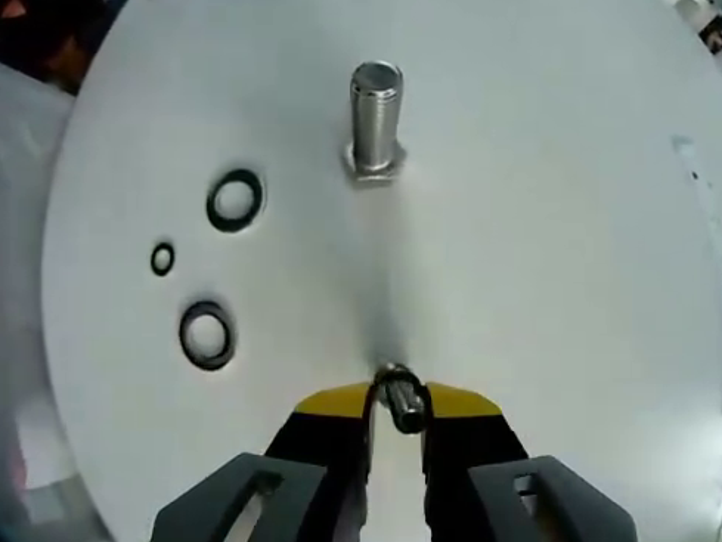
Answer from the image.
[INFO] the spot at pixel (399, 5) depth value: 0.182 m
[INFO] Euclidean distance the spot at pixel (251, 303) to the spot at pixel (322, 282): 0.037 m
[INFO] camera range to the spot at pixel (148, 285): 0.149 m
[INFO] range the spot at pixel (148, 285) to the spot at pixel (347, 118): 0.148 m
[INFO] the spot at pixel (279, 327) camera distance: 0.144 m
